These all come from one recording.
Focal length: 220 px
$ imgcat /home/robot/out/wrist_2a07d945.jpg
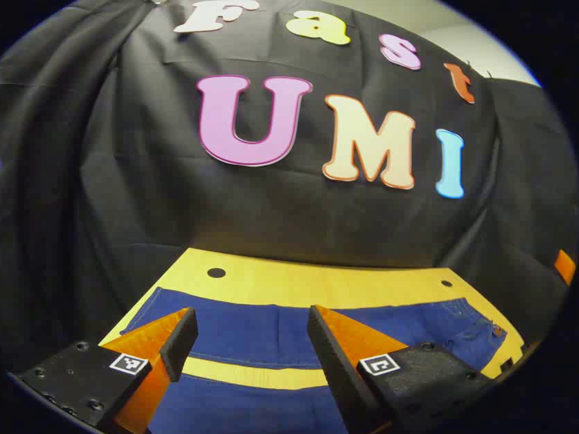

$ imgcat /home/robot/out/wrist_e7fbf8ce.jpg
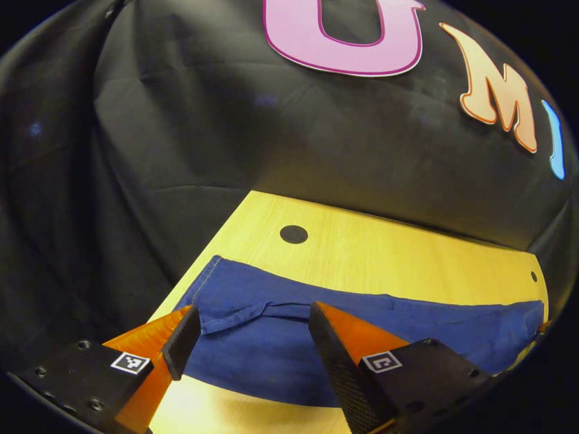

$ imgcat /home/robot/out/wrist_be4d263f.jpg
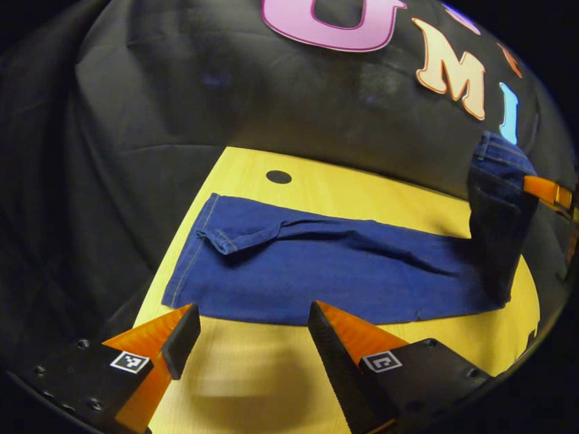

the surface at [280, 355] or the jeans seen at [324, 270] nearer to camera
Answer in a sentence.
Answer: Between the surface at [280, 355] and the jeans seen at [324, 270], the one more in the foreground is the surface at [280, 355].
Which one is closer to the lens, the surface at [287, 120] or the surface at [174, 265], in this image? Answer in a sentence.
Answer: For the surface at [287, 120] versus the surface at [174, 265], closer to the camera is the surface at [174, 265].
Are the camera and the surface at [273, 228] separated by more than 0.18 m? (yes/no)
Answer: yes
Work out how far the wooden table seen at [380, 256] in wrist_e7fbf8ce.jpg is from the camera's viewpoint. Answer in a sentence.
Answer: Relative to the camera, the wooden table seen at [380, 256] in wrist_e7fbf8ce.jpg sits at a depth of 0.382 m.
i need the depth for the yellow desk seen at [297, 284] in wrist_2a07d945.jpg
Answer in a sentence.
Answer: From where the picture was taken, the yellow desk seen at [297, 284] in wrist_2a07d945.jpg is about 0.582 m away.
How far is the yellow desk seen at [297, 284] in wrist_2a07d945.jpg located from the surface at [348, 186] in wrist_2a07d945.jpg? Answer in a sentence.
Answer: The 3D distance between the yellow desk seen at [297, 284] in wrist_2a07d945.jpg and the surface at [348, 186] in wrist_2a07d945.jpg comes to 0.348 m.
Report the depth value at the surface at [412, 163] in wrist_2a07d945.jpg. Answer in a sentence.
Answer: From where the picture was taken, the surface at [412, 163] in wrist_2a07d945.jpg is about 0.620 m away.
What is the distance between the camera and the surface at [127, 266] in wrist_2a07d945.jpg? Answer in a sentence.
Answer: The camera's distance to the surface at [127, 266] in wrist_2a07d945.jpg comes out to 0.642 m.
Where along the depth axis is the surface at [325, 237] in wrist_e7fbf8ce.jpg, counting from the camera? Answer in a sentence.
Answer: From the lens, the surface at [325, 237] in wrist_e7fbf8ce.jpg is about 0.415 m away.
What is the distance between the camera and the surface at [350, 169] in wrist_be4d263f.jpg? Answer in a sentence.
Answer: The surface at [350, 169] in wrist_be4d263f.jpg lies at roughly 0.553 m from the camera.
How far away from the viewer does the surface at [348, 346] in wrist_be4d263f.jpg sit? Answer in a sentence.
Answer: The surface at [348, 346] in wrist_be4d263f.jpg lies at roughly 0.086 m from the camera.
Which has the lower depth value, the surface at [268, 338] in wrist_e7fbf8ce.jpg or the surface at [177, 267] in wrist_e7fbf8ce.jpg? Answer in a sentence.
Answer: For the surface at [268, 338] in wrist_e7fbf8ce.jpg versus the surface at [177, 267] in wrist_e7fbf8ce.jpg, closer to the camera is the surface at [268, 338] in wrist_e7fbf8ce.jpg.
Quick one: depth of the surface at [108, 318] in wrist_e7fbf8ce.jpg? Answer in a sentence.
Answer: From the look of it, the surface at [108, 318] in wrist_e7fbf8ce.jpg is 0.461 m from the camera.
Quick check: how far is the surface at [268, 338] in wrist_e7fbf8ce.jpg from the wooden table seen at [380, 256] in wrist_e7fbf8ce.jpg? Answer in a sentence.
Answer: The estimated distance from the wooden table seen at [380, 256] in wrist_e7fbf8ce.jpg to the surface at [268, 338] in wrist_e7fbf8ce.jpg is 0.259 m.
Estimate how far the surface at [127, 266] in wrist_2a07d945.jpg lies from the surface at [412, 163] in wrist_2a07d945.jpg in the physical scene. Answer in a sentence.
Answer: The straight-line distance between the surface at [412, 163] in wrist_2a07d945.jpg and the surface at [127, 266] in wrist_2a07d945.jpg is 1.090 m.
